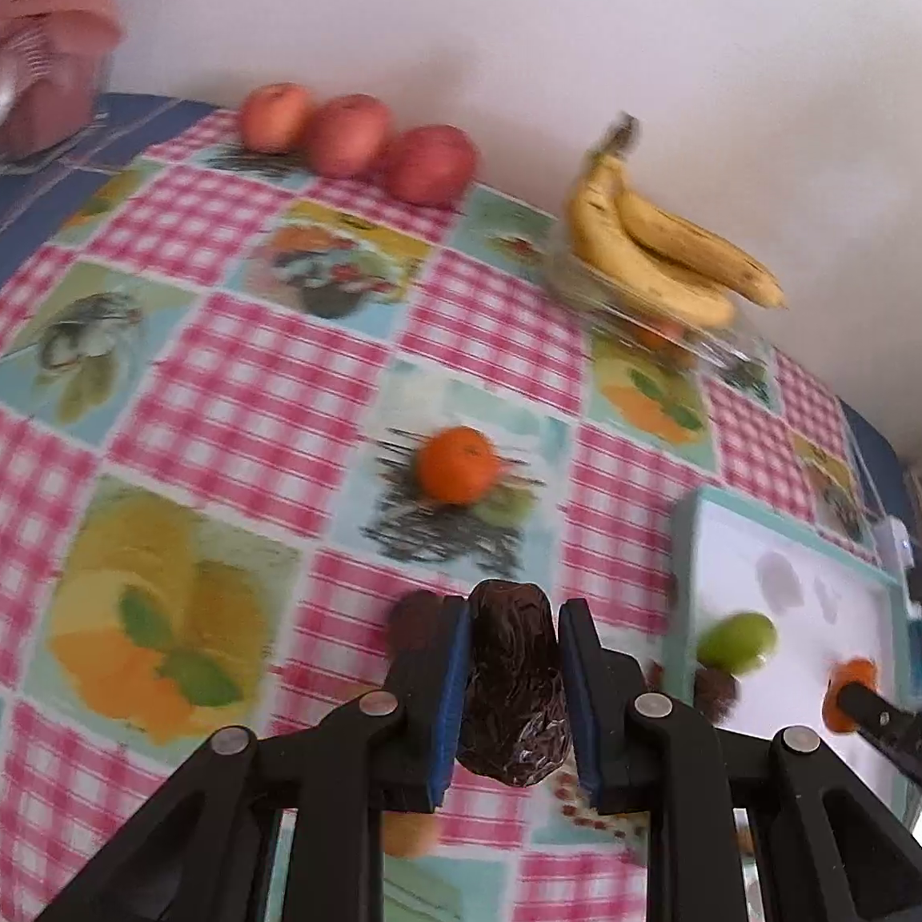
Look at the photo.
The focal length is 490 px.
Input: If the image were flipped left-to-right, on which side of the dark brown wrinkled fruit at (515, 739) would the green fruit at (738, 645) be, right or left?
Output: left
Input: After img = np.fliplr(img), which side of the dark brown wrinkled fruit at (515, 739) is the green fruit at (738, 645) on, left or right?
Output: left
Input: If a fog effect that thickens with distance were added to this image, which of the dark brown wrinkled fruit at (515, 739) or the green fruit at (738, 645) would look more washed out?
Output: the green fruit
